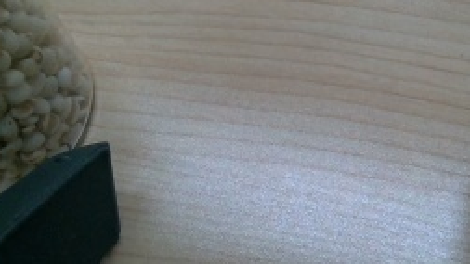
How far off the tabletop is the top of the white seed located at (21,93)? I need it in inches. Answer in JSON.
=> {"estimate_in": 1.1}
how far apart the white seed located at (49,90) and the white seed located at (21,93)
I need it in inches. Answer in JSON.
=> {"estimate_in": 0.3}
